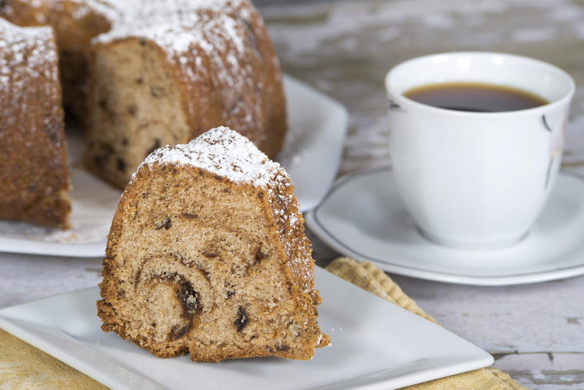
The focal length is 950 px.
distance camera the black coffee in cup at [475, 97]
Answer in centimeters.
43.7 cm

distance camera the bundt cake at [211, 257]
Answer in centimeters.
34.3 cm

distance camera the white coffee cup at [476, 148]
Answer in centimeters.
40.0 cm

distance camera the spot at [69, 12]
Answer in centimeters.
54.2 cm

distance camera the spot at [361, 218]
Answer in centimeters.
44.5 cm

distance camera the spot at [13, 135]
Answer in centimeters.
45.4 cm

